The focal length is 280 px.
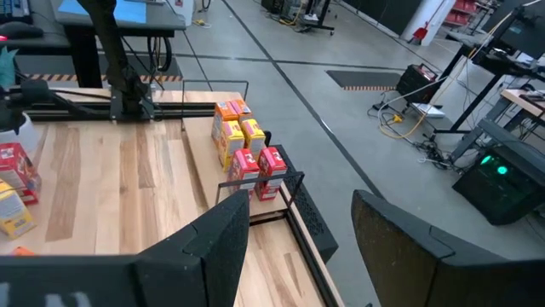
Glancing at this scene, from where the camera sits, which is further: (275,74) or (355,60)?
(355,60)

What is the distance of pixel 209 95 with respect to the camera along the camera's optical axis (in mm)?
1080

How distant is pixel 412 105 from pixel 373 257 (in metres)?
3.610

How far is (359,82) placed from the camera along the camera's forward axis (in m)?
3.829

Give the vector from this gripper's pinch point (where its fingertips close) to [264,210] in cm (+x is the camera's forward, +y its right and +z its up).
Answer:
(59.9, -4.0, -12.3)

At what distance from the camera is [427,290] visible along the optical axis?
0.062m

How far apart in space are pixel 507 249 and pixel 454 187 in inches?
24.29

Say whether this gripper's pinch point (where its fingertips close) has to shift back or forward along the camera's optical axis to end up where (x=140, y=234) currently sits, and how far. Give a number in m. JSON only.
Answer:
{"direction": "forward", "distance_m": 0.509}

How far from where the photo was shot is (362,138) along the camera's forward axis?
9.078ft

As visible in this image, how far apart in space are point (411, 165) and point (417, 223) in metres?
2.848

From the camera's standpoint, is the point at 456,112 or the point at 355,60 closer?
the point at 456,112

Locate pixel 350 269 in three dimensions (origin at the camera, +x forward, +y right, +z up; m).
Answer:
(1.643, 0.445, -0.681)

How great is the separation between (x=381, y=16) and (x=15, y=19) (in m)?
6.712

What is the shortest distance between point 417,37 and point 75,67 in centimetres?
651.2

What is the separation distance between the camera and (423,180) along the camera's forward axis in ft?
8.208

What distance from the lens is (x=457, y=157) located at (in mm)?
2703

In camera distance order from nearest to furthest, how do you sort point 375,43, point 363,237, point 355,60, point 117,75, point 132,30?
point 363,237, point 117,75, point 132,30, point 355,60, point 375,43

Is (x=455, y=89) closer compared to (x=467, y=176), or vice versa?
(x=467, y=176)

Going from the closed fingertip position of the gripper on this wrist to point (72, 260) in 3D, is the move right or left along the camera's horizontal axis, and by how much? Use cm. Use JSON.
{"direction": "left", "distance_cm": 3.6}

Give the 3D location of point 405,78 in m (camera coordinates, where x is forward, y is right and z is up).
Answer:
(3.549, 1.679, 0.985)

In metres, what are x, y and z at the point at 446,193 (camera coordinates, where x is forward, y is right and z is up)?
(2.431, 1.516, -0.337)

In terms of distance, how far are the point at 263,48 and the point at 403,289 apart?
4.157m

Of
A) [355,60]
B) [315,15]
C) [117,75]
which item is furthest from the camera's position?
[315,15]

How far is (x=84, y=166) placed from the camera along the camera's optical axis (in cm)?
71.3

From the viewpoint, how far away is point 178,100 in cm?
100.7

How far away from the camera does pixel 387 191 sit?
89.00 inches

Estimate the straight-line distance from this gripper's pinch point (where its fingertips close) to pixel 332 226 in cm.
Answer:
184.4
